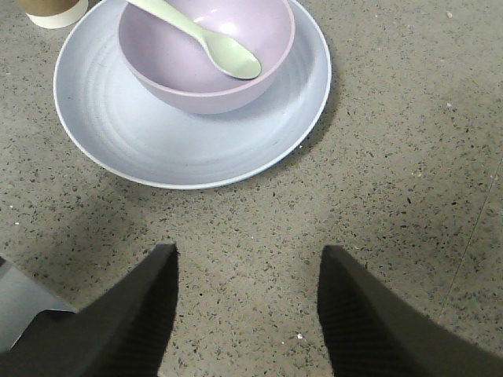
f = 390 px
Does the extended centerline of the gripper come within 3 cm of the spoon at [228, 55]?
A. No
B. Yes
-> A
What translation of the gripper, in its own frame, lands the fingertips on the cup at [48, 13]?
A. 18.6 cm to the right; 8.1 cm down; 29.9 cm forward
B. 18.6 cm to the right; 8.1 cm up; 29.9 cm forward
C. 18.6 cm to the left; 8.1 cm down; 29.9 cm forward
D. 18.6 cm to the left; 8.1 cm up; 29.9 cm forward
-> D
Estimate the vertical offset, in the gripper frame, from the end-effector axis to the bowl at [167, 60].
A. 4.4 cm up
B. 4.4 cm down
-> A
